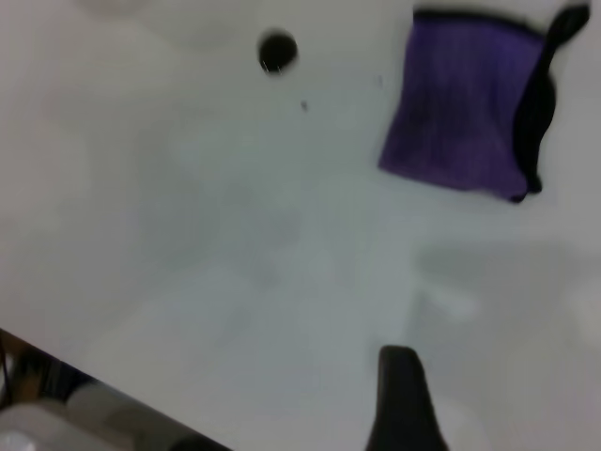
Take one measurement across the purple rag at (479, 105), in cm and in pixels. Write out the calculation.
True span ≈ 12.0 cm
Edges: (460, 189), (500, 18)
Apparent span = sqrt((500 - 460)^2 + (189 - 18)^2) = 176 px
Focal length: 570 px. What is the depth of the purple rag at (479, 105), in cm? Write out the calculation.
Distance from the camera = focal length * true span / apparent span = 570 * 12.0 / 176 = 38.9 cm
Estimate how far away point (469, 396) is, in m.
0.368
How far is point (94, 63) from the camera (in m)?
0.449
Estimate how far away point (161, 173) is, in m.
0.428
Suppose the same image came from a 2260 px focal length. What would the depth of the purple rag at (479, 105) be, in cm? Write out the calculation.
Distance from the camera = focal length * true span / apparent span = 2260 * 12.0 / 176 = 154.1 cm
